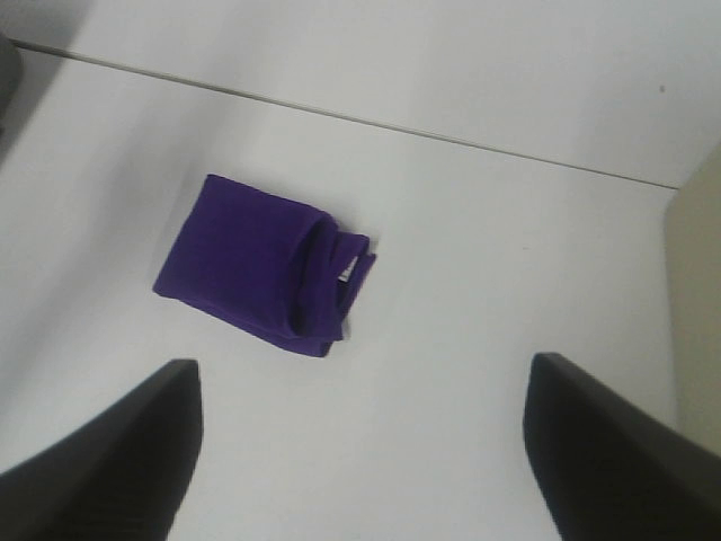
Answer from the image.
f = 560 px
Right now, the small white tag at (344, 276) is 37.3 cm from the gripper tips.
